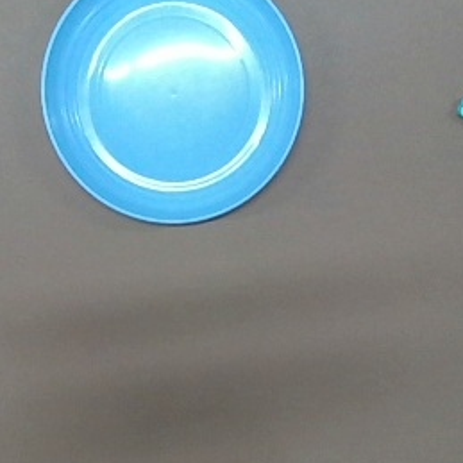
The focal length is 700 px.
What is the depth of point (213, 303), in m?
0.571
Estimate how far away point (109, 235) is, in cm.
56.3
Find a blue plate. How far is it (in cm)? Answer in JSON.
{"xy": [172, 65], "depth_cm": 53.6}
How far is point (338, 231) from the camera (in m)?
0.561
